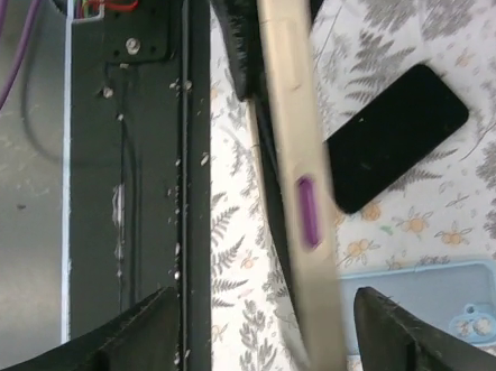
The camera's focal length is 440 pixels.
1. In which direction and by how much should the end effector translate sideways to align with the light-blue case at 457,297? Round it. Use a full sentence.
The lateral move that lines the hand up with the light-blue case at 457,297 is 0.17 metres to the right.
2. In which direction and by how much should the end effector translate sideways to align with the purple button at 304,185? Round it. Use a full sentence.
The lateral move that lines the hand up with the purple button at 304,185 is 0.01 metres to the right.
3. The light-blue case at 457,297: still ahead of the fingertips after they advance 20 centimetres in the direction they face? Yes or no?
No
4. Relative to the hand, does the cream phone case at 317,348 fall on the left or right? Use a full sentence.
Relative to the gripper, the cream phone case at 317,348 is on the right.
